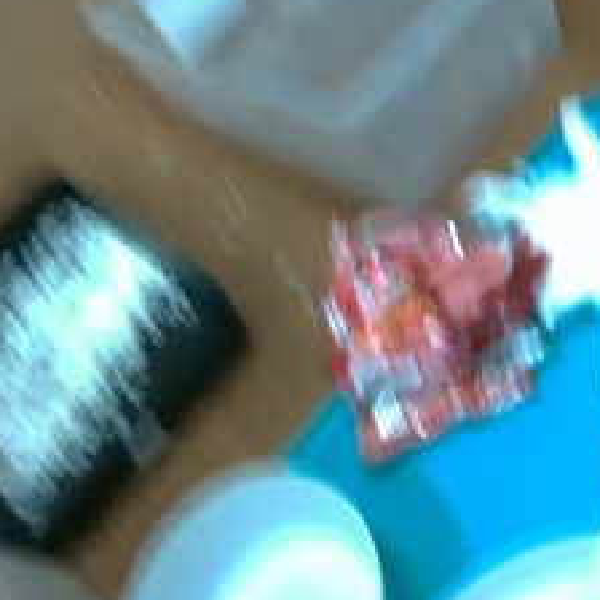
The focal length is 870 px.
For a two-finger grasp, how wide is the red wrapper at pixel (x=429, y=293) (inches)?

That'd be about 4.1 in.

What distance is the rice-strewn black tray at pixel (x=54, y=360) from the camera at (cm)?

57.2 cm.

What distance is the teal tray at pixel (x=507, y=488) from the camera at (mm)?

Looks like 382 mm.

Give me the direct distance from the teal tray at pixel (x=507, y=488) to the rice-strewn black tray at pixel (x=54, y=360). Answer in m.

Estimated: 0.322 m.

